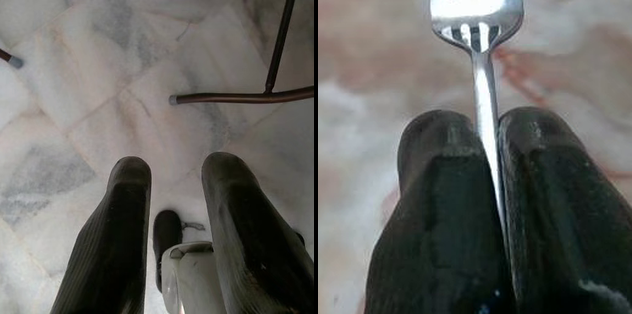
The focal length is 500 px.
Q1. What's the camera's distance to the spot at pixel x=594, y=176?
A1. Approximately 0.073 meters.

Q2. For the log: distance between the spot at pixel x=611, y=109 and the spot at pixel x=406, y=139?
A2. Estimated: 0.170 meters.

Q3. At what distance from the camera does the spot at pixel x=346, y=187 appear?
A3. Roughly 0.206 meters from the viewpoint.

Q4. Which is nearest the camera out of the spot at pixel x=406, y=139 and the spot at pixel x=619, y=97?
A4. Looks like the spot at pixel x=406, y=139.

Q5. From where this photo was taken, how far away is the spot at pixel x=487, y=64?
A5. Close to 0.120 meters.

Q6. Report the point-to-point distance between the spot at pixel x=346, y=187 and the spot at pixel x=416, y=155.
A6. Looks like 0.130 meters.

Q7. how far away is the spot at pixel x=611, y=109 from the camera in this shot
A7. Roughly 0.248 meters from the viewpoint.

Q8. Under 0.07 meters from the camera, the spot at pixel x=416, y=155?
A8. no

